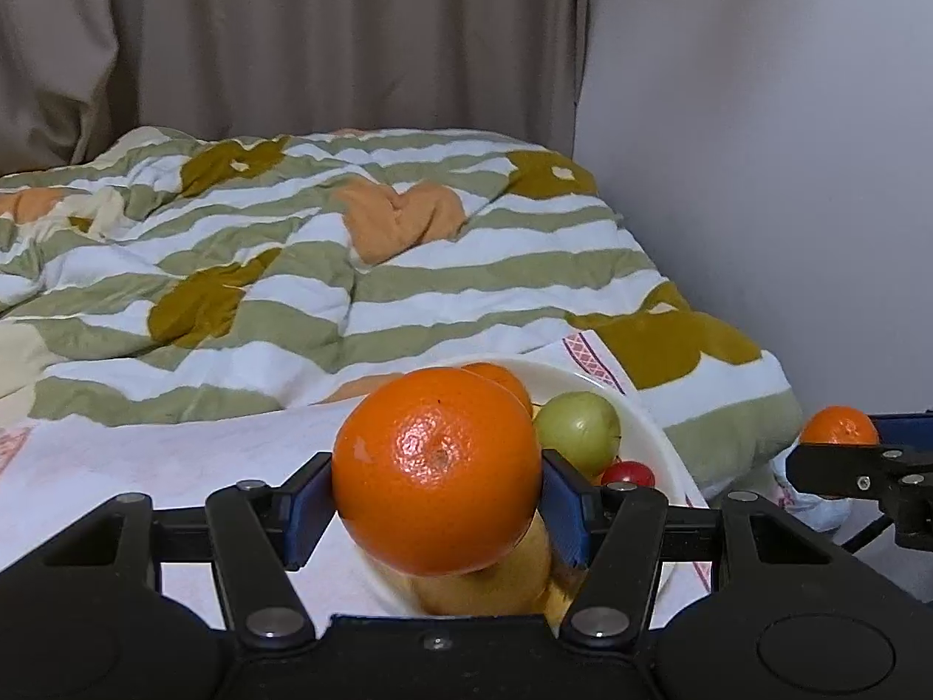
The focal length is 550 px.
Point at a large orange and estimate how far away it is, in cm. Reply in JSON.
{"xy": [435, 468], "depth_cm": 12.4}
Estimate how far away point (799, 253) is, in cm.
69.8
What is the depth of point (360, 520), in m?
0.13
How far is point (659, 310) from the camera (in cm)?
64.2
